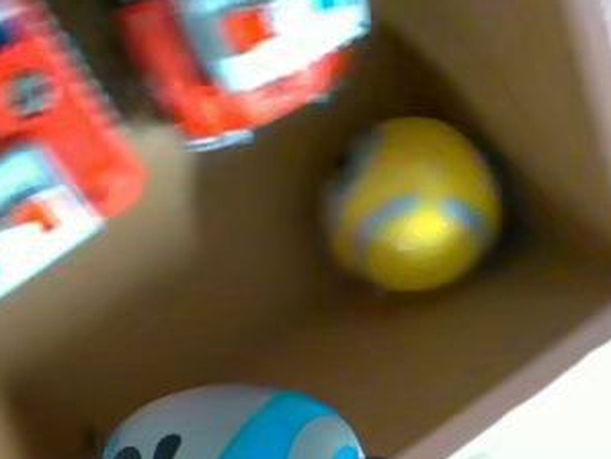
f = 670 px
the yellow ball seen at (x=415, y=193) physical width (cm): 4.9
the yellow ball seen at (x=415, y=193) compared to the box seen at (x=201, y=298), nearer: yellow ball
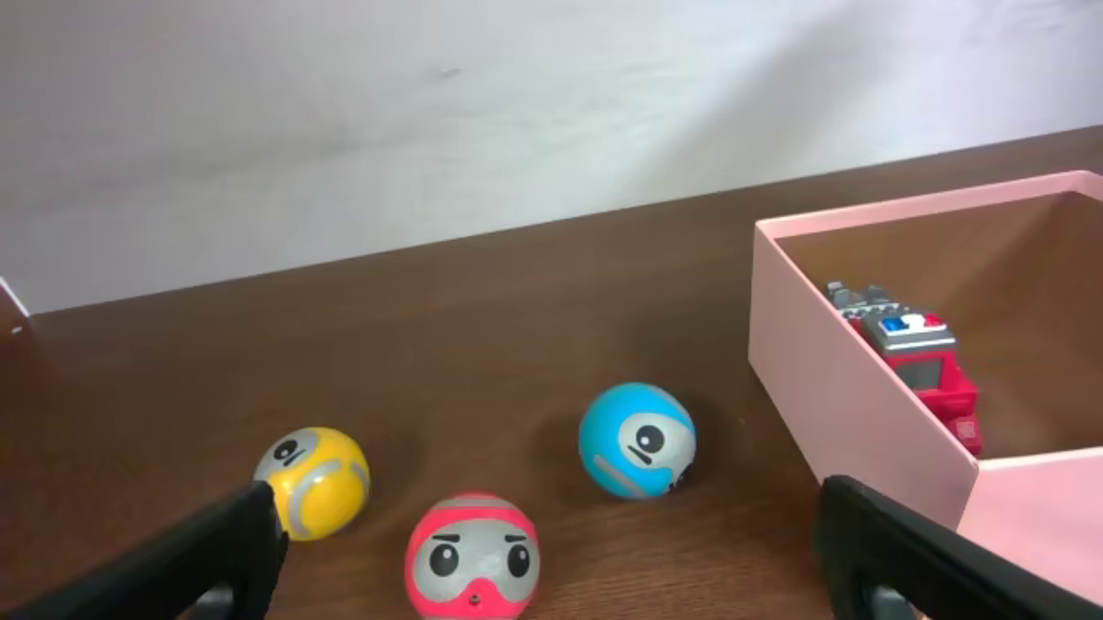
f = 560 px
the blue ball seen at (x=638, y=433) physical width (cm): 5.6
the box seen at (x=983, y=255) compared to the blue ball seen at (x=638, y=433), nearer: blue ball
